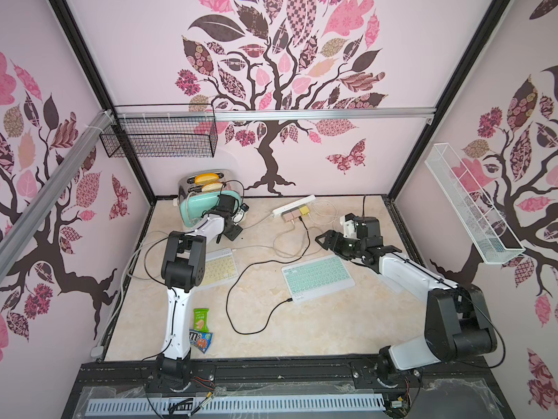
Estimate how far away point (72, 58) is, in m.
0.761
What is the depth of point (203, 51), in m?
0.794
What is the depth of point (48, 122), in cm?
66.2
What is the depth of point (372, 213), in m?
1.183
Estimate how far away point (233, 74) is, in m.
0.852
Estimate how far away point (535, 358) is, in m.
0.633
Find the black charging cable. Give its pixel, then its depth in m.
(303, 224), 1.130 m
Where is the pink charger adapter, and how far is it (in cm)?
(288, 217), 113.1 cm
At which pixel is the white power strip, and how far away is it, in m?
(277, 213), 1.130 m
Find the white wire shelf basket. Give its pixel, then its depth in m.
(496, 241), 0.675 m
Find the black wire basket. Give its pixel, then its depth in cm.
(181, 130), 95.7 cm
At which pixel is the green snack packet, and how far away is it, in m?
(201, 316), 0.860 m
